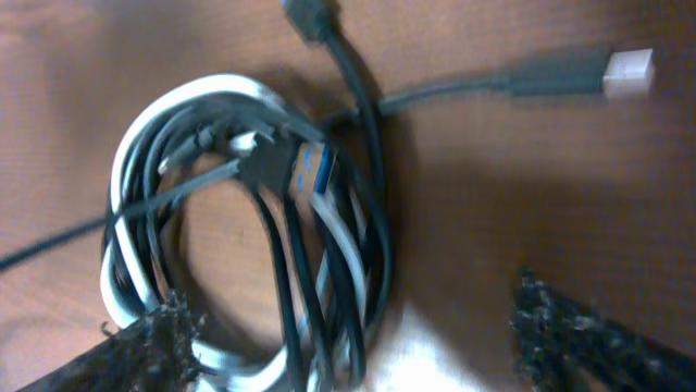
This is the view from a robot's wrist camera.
From the wrist cam's viewpoint, getting the tool on the grey connector at 629,74 means going up.
Lining my fingers up with the grey connector at 629,74 takes a sideways move of 7 centimetres to the right.
The grey connector at 629,74 lies ahead of the gripper tips, along the gripper axis, by 2 centimetres.
